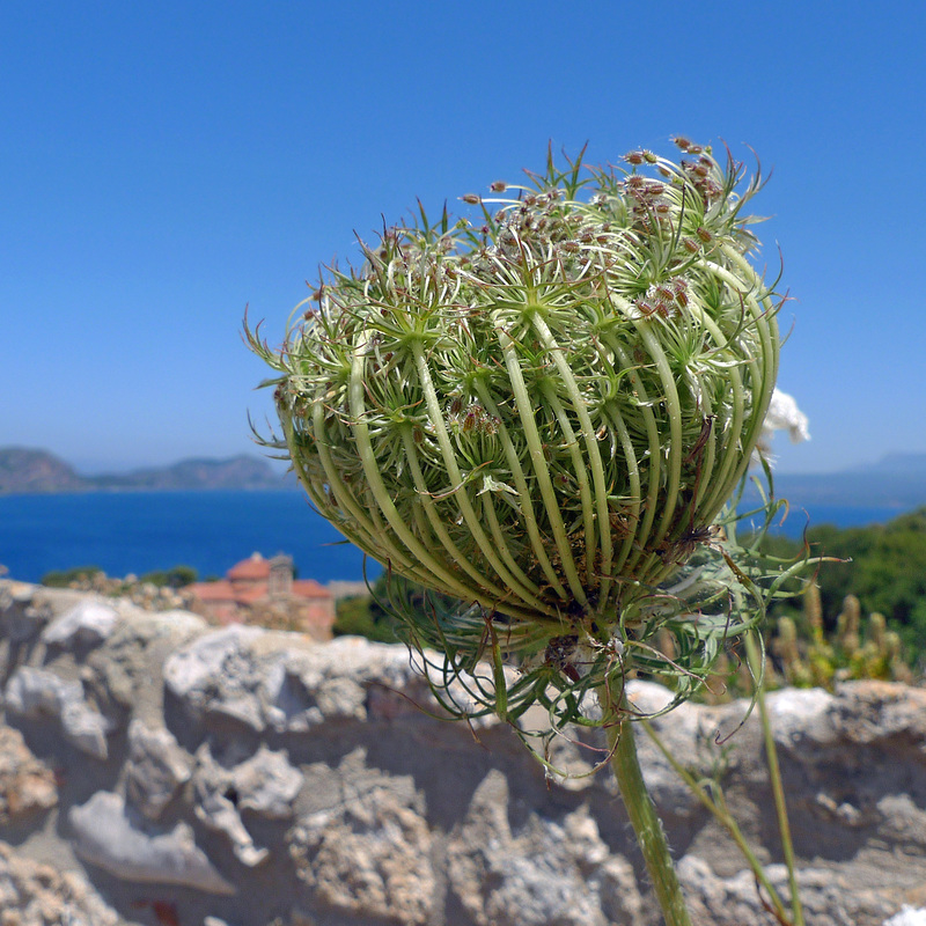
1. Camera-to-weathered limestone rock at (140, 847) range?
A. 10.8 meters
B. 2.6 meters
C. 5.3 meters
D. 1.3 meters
D
